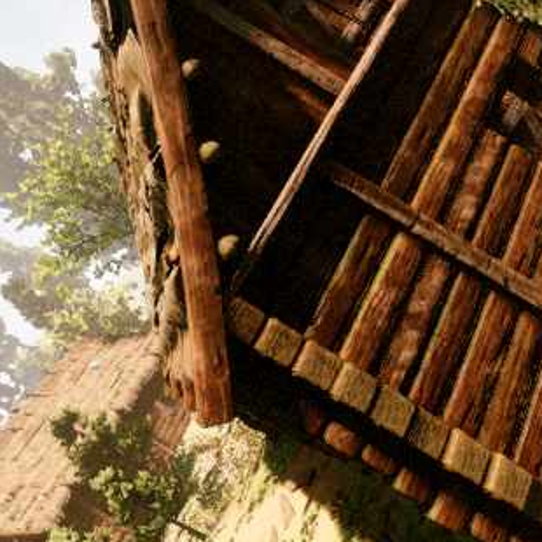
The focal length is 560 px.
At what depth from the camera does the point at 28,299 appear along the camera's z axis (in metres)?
66.6

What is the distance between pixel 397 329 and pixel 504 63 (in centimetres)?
343

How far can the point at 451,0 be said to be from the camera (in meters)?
6.27

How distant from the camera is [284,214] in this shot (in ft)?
17.3

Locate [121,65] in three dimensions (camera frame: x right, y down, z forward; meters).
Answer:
(-1.65, -2.28, 5.85)

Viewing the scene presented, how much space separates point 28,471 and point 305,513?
19.6 meters

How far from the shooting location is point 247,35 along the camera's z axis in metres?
5.89

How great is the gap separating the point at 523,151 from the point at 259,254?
329 cm

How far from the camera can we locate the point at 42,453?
2767cm

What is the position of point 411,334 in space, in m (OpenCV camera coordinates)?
(1.33, 0.54, 5.45)

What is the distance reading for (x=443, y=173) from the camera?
579cm

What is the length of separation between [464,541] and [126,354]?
2810 cm

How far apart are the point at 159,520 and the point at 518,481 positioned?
74.0ft

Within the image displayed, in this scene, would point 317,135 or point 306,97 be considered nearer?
point 317,135

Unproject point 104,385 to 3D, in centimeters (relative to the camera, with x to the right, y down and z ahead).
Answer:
(-865, 557, 3090)

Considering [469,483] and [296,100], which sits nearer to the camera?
[469,483]

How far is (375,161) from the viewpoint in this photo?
5.69 meters

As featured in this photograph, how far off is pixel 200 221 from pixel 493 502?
11.7 feet

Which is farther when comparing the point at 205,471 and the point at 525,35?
the point at 205,471

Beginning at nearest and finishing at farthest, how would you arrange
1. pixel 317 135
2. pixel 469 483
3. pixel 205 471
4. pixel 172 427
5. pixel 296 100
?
pixel 469 483, pixel 317 135, pixel 296 100, pixel 205 471, pixel 172 427

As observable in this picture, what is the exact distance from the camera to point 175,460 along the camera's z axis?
28.3m

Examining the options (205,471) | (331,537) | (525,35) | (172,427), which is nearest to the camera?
(525,35)

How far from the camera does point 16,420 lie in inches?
1194
